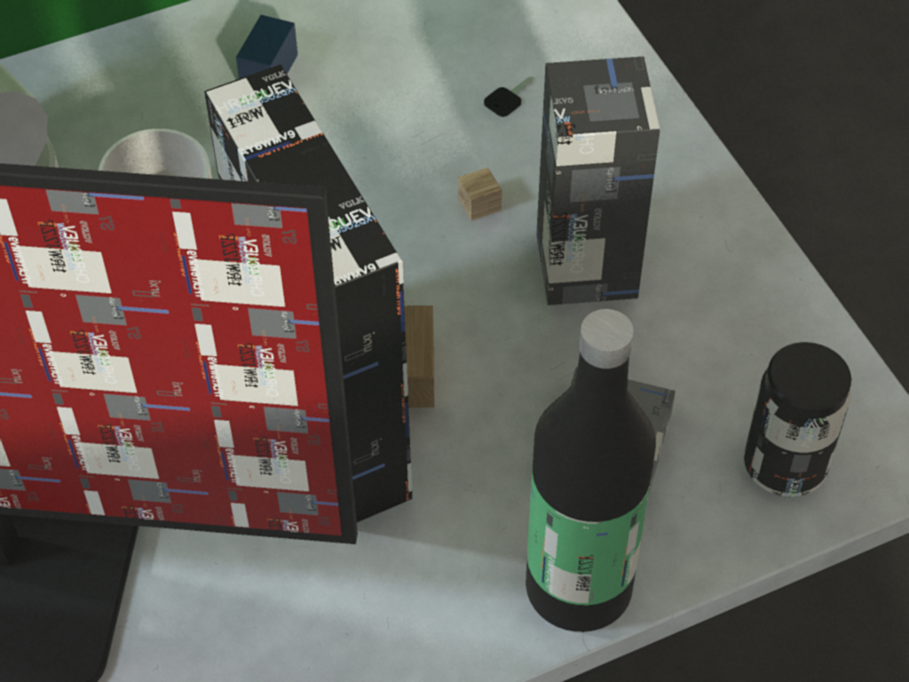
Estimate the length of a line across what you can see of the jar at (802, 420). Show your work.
Actual size ≈ 6.1 cm
Opposite edges: (755, 408), (841, 430)
Size in the image = sqrt((841 - 755)^2 + (430 - 408)^2) = 89 px
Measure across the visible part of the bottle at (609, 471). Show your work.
Actual size ≈ 7.3 cm
Opposite edges: (533, 466), (651, 474)
Size in the image = sqrt((651 - 533)^2 + (474 - 466)^2) = 118 px
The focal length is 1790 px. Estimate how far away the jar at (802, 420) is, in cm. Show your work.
Distance = focal length * actual size / size in the image = 1790 * 6.1 / 89 = 122.7 cm
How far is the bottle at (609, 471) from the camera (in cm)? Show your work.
Distance = focal length * actual size / size in the image = 1790 * 7.3 / 118 = 110.7 cm
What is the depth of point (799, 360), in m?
1.24
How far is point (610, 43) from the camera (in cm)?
158.7
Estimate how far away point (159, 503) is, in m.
1.16
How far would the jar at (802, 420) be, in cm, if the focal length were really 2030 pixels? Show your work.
Distance = focal length * actual size / size in the image = 2030 * 6.1 / 89 = 139.1 cm
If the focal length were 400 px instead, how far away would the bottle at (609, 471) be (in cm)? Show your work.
Distance = focal length * actual size / size in the image = 400 * 7.3 / 118 = 24.7 cm
